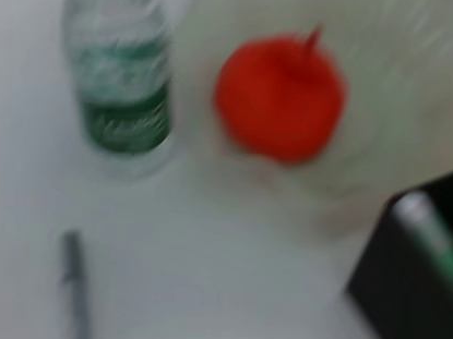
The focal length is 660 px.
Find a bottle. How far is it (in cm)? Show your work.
Location: (115, 25)
Edges: (68, 63), (167, 57)
Size in pixels = sqrt((167 - 68)^2 + (63 - 57)^2) = 99 px
Actual size ≈ 5.4 cm
Distance = focal length * actual size / size in pixels = 660 * 5.4 / 99 = 36.0 cm
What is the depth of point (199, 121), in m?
0.468
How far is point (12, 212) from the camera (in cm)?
42.6
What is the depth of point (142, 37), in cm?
34.6
